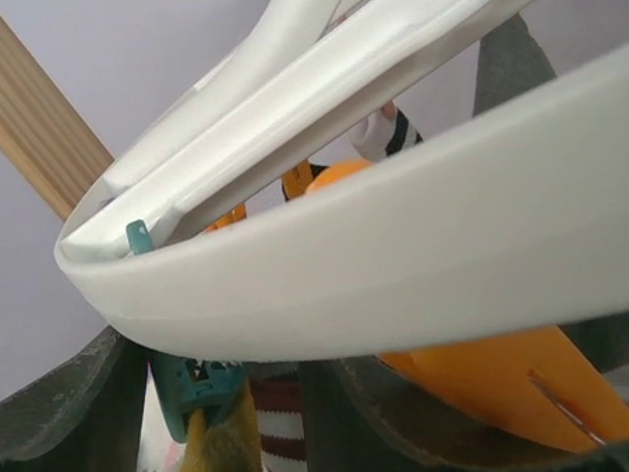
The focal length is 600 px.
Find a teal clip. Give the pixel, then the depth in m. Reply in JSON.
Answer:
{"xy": [195, 380], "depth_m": 0.133}

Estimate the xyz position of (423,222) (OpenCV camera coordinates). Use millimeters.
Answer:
(12, -1, 71)

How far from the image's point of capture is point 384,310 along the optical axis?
81mm

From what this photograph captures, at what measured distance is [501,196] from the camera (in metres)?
0.067

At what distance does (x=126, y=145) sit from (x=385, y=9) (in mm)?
660

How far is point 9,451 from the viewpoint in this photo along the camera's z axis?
0.198 ft

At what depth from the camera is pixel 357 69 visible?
12.2 cm

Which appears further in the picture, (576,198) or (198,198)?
(198,198)

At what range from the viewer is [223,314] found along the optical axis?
0.303 feet

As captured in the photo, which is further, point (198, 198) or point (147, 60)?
point (147, 60)

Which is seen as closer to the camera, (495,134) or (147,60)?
(495,134)

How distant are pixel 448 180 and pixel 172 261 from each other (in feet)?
0.143

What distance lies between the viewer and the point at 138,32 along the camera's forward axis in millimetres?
648

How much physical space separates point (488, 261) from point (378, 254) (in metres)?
0.013

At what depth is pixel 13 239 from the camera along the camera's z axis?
762 mm

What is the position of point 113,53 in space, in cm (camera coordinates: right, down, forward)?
(-23.2, -21.0, 67.3)

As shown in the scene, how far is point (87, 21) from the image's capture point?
66.4 centimetres

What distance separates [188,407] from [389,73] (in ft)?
0.274
